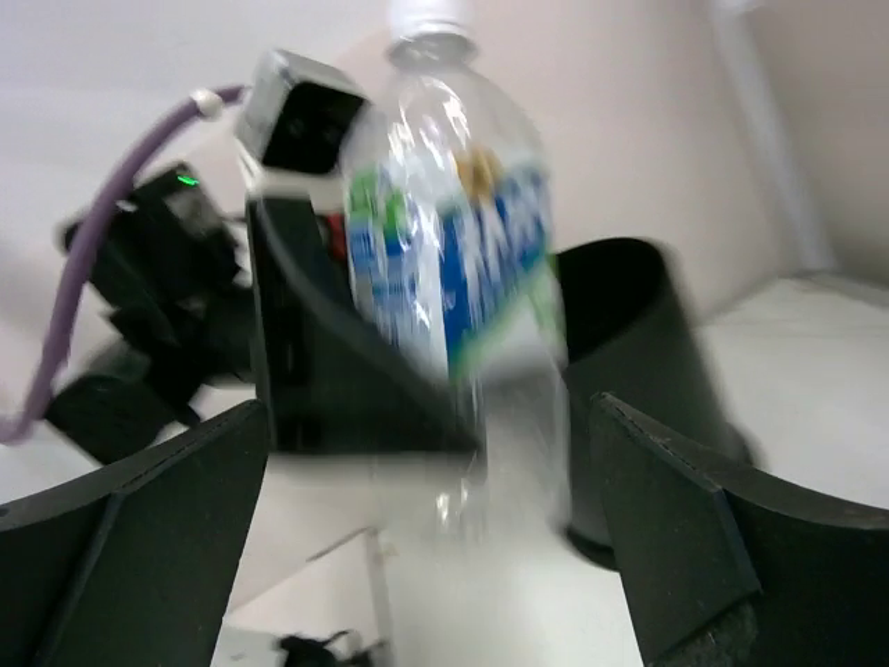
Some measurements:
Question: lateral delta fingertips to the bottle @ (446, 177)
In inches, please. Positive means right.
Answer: 0.2

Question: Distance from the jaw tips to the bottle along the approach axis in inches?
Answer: 2.9

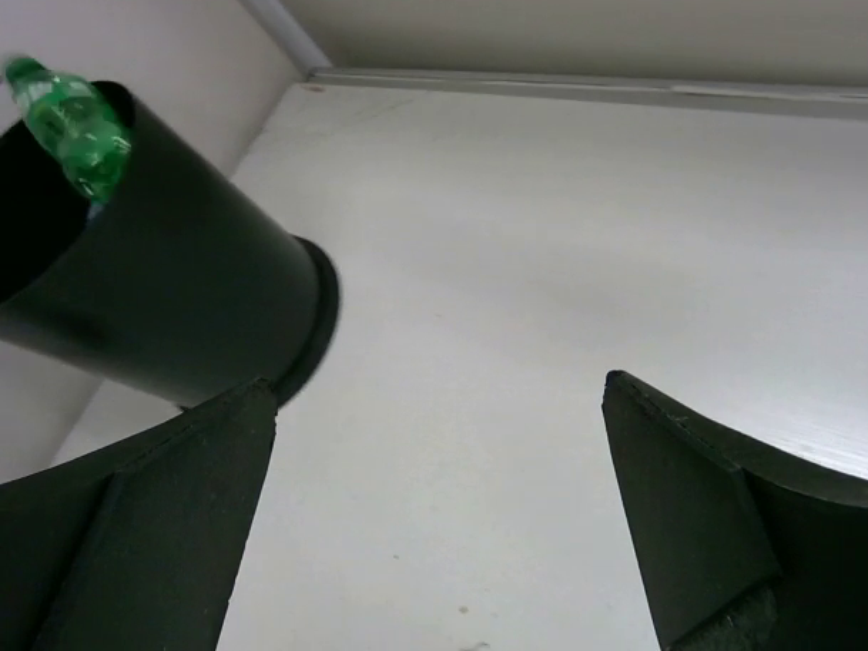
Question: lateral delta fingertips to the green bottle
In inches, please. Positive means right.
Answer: -10.7

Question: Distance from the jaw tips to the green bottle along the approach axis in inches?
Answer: 11.1

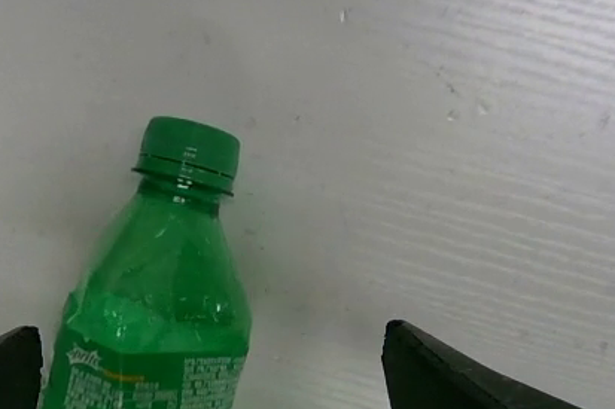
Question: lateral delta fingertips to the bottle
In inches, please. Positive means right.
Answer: -0.7

